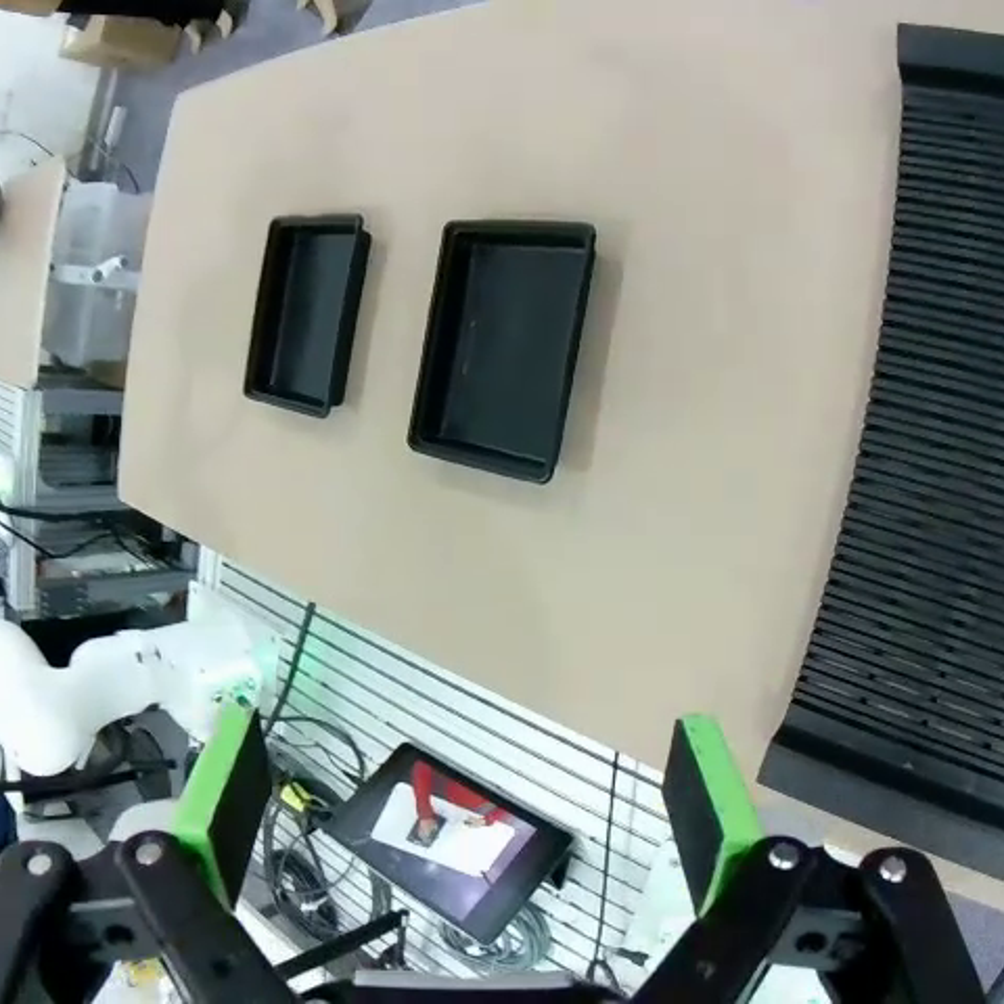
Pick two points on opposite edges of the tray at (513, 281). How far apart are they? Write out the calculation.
Physical size ≈ 19.1 cm
Edge pixels: (479, 468), (523, 223)
Size in pixels = √((523 - 479)² + (468 - 223)²) = 249 px
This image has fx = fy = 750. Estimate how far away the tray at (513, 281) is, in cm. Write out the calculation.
Depth = focal length × physical size / size in pixels = 750 × 19.1 / 249 = 57.5 cm
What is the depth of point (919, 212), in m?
0.359
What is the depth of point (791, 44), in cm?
40.7
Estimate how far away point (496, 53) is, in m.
0.563
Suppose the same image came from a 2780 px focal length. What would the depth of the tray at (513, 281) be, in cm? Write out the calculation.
Depth = focal length × physical size / size in pixels = 2780 × 19.1 / 249 = 213.2 cm
